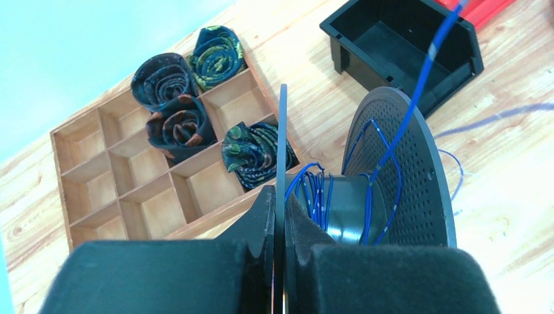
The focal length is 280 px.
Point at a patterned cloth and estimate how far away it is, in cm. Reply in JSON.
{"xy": [249, 150], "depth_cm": 35.4}
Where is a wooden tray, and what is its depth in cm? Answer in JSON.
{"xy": [137, 197], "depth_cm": 41.5}
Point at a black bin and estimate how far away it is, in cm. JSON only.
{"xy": [381, 31], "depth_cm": 43.7}
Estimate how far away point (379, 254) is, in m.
0.034
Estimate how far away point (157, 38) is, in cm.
50.3
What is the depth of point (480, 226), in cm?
33.3
